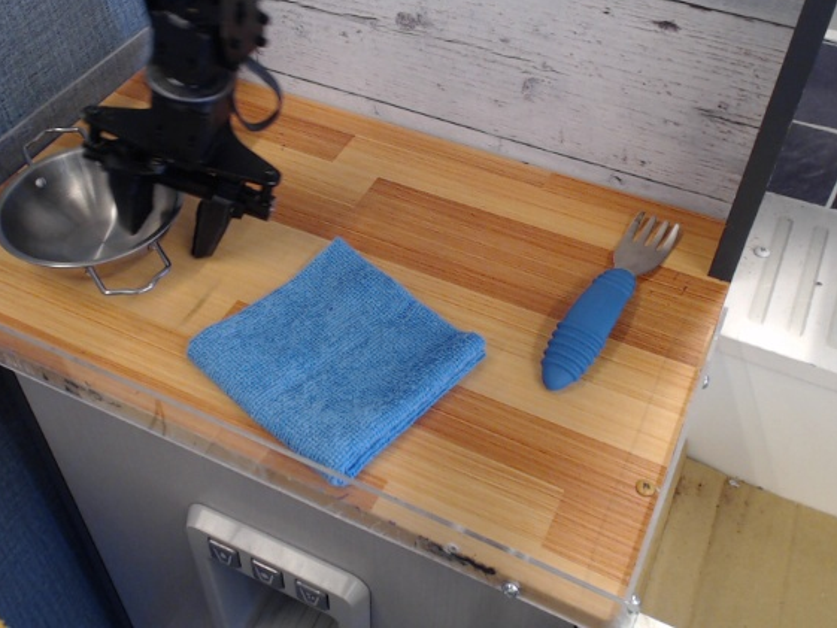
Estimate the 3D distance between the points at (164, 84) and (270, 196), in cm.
8.5
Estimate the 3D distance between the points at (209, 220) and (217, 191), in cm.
1.8
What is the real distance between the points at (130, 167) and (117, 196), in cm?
2.1
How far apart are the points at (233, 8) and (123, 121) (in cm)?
10.8
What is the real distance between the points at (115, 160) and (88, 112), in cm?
2.7
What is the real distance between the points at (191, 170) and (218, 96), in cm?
6.5
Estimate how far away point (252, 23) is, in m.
0.403
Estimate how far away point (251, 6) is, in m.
0.393
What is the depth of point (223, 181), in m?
0.458
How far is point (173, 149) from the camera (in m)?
0.442
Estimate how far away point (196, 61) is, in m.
0.398
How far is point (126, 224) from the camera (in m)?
0.487
